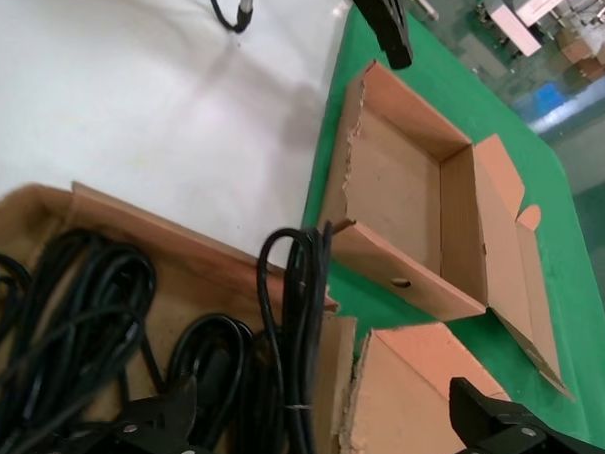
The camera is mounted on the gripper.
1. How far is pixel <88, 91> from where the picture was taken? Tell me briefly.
Measured from the camera, pixel <88, 91> is 30.8 cm away.
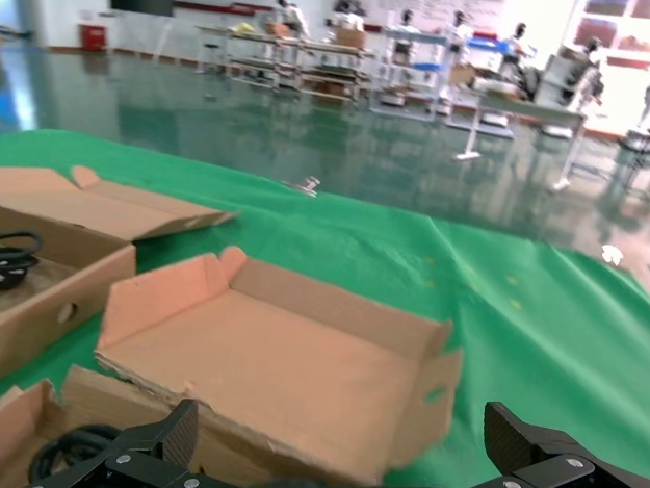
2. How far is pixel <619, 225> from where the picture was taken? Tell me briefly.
Measured from the camera, pixel <619, 225> is 258.3 cm away.
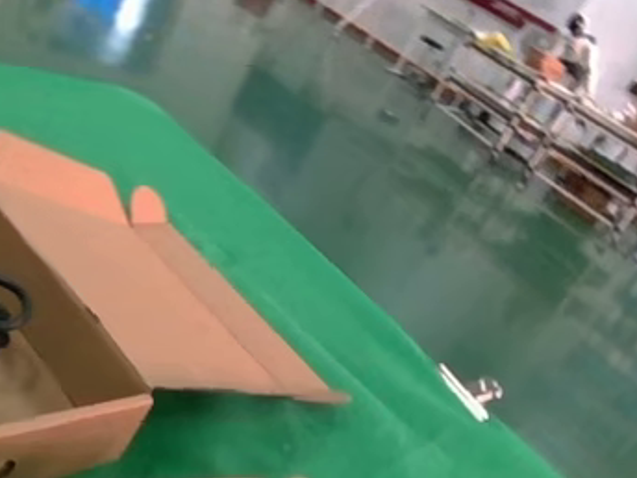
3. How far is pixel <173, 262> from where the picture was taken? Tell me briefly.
Measured from the camera, pixel <173, 262> is 64.9 cm away.
